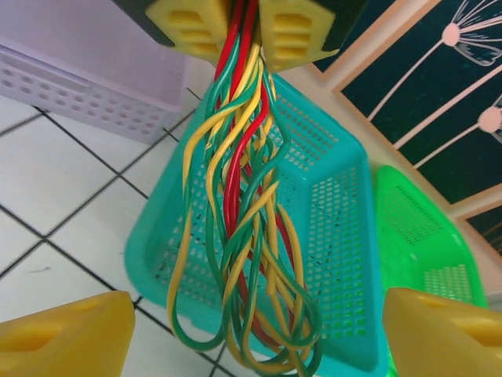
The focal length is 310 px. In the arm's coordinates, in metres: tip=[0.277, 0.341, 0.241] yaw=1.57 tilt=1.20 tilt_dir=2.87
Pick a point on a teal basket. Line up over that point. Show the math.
Teal basket: at (325, 186)
Where the gripper would land: (225, 321)
Gap right in the picture ≈ 0.262 m
Gap up in the picture ≈ 0.279 m
Picture right, in the arm's axes = (cos(yaw), sin(yaw)) = (cos(1.57), sin(1.57)) = (0.001, 1.000)
Picture up, in the arm's axes = (-sin(yaw), cos(yaw)) = (-1.000, 0.001)
Move = gap right · picture right + gap up · picture up = 0.262 · (0.001, 1.000) + 0.279 · (-1.000, 0.001) = (-0.279, 0.262) m
Target = tip + move = (0.277, 0.341) + (-0.279, 0.262) = (-0.002, 0.603) m
Length of the move = √((-0.279)² + 0.262²) = 0.383 m
Already lined up (within 0.02 m)? 0.383 ≥ 0.02, so no
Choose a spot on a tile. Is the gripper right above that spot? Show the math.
Tile: at (49, 174)
Where the gripper would land: (225, 321)
Gap right in the picture ≈ -0.093 m
Gap up in the picture ≈ 0.167 m
Picture right, in the arm's axes = (cos(yaw), sin(yaw)) = (cos(1.57), sin(1.57)) = (0.001, 1.000)
Picture up, in the arm's axes = (-sin(yaw), cos(yaw)) = (-1.000, 0.001)
Move = gap right · picture right + gap up · picture up = -0.093 · (0.001, 1.000) + 0.167 · (-1.000, 0.001) = (-0.167, -0.093) m
Target = tip + move = (0.277, 0.341) + (-0.167, -0.093) = (0.110, 0.248) m
Length of the move = √((-0.167)² + (-0.093)²) = 0.191 m
Lined up (within 0.02 m)? 0.191 ≥ 0.02, so no
